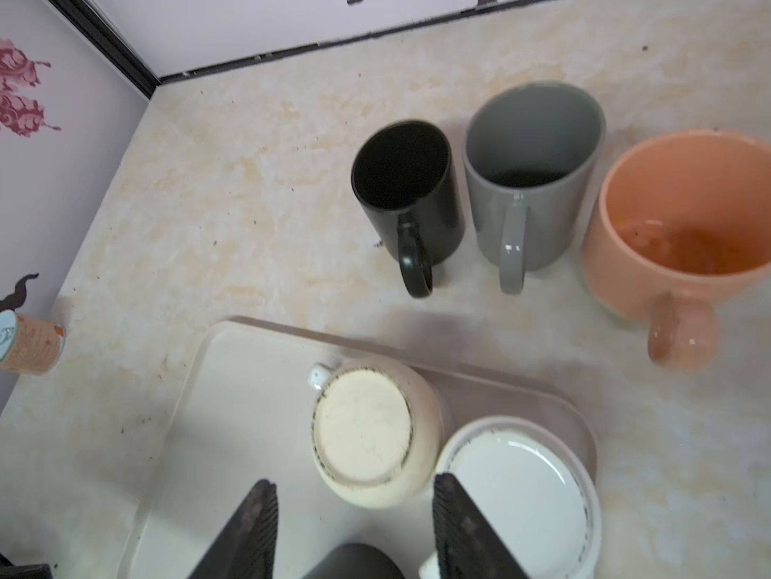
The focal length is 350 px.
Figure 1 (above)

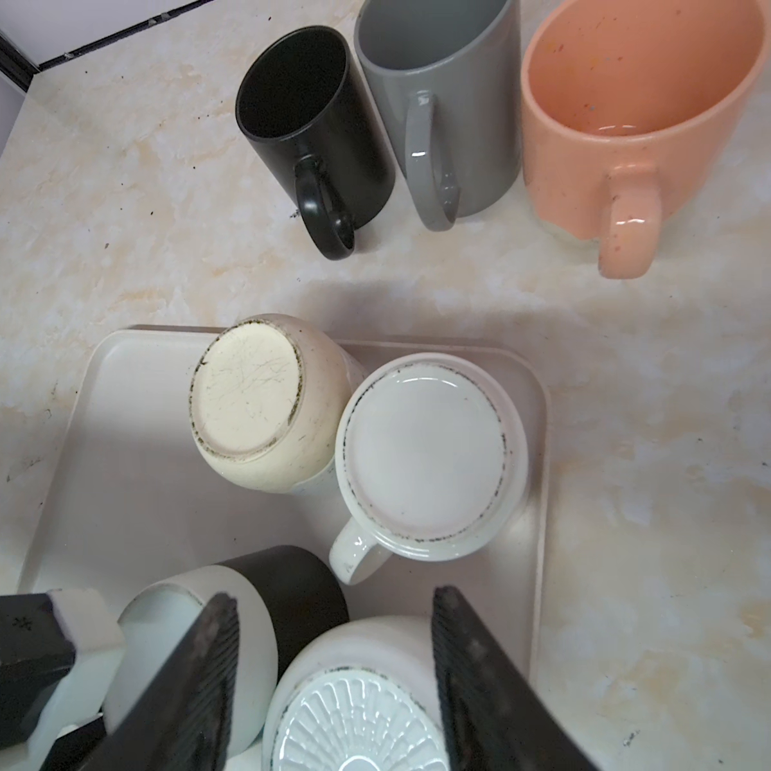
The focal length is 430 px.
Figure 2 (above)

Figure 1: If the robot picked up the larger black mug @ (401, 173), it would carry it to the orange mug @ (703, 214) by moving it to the right in the frame.
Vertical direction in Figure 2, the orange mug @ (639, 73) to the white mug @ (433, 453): down.
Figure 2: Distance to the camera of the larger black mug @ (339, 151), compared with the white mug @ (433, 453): farther.
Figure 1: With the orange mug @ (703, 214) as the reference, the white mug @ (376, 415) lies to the left in the picture.
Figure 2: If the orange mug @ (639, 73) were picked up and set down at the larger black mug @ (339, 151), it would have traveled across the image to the left.
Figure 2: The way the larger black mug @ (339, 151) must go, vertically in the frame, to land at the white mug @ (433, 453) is down.
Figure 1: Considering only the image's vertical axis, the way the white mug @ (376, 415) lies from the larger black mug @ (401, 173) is down.
